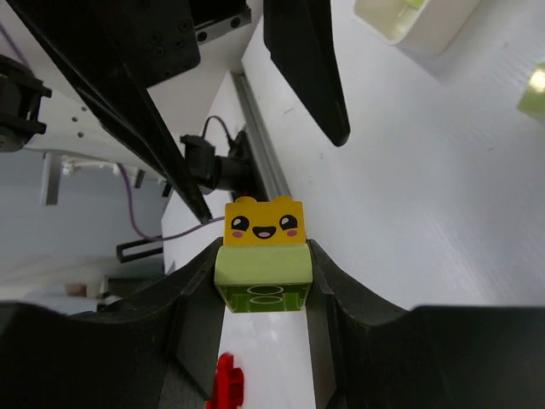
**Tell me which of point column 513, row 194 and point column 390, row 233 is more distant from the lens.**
point column 390, row 233

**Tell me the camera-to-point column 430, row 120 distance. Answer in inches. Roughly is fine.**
13 inches

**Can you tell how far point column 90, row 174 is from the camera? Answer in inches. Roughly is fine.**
102 inches

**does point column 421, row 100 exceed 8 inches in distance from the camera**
yes

